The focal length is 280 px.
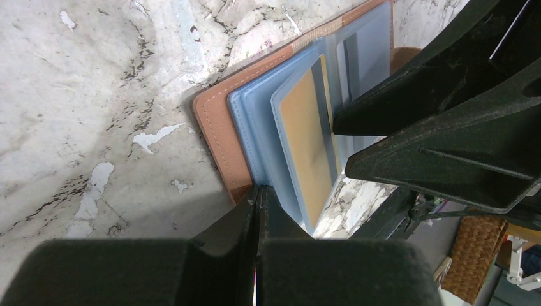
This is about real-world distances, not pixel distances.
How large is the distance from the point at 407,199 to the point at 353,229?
0.128 meters

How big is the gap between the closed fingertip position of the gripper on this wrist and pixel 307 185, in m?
0.029

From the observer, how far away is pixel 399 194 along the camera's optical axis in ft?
1.070

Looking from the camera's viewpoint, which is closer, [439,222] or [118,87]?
[118,87]

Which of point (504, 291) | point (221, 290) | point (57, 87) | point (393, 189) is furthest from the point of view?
point (504, 291)

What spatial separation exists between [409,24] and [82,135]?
0.769ft

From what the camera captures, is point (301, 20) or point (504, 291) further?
point (504, 291)

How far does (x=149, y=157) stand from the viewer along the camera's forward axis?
4.28 inches

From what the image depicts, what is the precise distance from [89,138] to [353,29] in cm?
14.4

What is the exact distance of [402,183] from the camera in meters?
0.142

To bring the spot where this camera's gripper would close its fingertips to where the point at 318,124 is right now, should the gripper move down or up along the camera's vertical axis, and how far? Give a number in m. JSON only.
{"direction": "up", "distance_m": 0.036}

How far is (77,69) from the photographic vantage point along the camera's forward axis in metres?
0.084

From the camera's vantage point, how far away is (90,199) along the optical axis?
3.87 inches

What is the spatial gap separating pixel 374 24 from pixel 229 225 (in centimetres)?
15.5

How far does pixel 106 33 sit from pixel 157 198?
0.064m

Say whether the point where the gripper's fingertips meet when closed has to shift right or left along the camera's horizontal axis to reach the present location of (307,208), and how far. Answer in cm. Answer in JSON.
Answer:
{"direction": "right", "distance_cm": 2.8}

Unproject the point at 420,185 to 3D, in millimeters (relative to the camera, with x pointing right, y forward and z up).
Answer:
(75, 141, -15)

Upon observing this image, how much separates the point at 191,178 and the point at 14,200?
5.9 centimetres

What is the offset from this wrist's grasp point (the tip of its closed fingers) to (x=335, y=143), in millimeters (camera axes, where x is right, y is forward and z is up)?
(46, 26, 27)

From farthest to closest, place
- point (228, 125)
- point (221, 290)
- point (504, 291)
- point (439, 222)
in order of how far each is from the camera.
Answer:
1. point (504, 291)
2. point (439, 222)
3. point (228, 125)
4. point (221, 290)

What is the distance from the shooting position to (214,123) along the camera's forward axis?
11.7 cm

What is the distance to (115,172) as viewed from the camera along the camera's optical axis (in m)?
0.101

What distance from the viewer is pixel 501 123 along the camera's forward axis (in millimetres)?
119

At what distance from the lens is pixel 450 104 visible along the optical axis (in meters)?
0.161

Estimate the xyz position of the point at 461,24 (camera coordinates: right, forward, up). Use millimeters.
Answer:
(98, 143, 69)

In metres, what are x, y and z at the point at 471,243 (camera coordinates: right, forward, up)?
(0.499, 0.686, -0.219)

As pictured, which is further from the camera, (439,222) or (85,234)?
(439,222)
